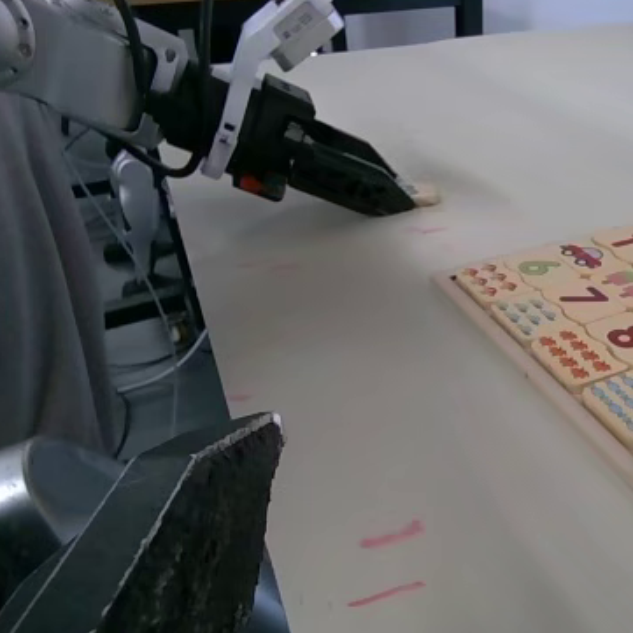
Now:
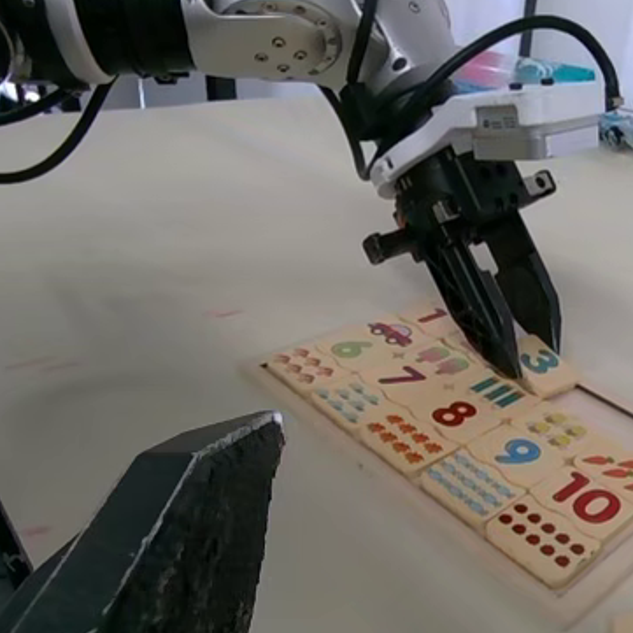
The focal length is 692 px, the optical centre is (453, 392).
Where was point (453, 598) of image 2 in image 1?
[592, 509]
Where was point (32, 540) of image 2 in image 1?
[235, 406]
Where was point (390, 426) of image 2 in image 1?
[561, 342]
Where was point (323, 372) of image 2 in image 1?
[506, 287]
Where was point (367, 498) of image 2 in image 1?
[526, 406]
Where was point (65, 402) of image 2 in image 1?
[277, 296]
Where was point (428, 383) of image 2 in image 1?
[610, 304]
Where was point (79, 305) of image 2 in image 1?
[302, 217]
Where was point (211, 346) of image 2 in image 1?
[407, 257]
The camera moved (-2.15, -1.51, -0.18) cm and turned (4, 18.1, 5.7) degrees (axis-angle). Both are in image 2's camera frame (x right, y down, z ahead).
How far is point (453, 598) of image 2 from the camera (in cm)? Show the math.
Same point in image 1: (592, 509)
Lens distortion: small
Corrected for the turn = (592, 509) rotated by (-4, -18.1, -5.7) degrees = (385, 554)
Parallax in x = 385 - 453 = -68 px
Pixels from centre = 385 - 453 = -68 px
Depth = (focal length * move right - pixels from centre * move ahead) / parallax = (692 * (-2.15) - (-68) * (-0.18)) / (-68) = (-1487.8 - 12.24) / (-68) = -1500.04 / (-68) = 22.1 cm
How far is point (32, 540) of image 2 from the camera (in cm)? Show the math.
Same point in image 1: (235, 406)
Lens distortion: too large to triangulate
Depth by eye ≈ 23.0 cm
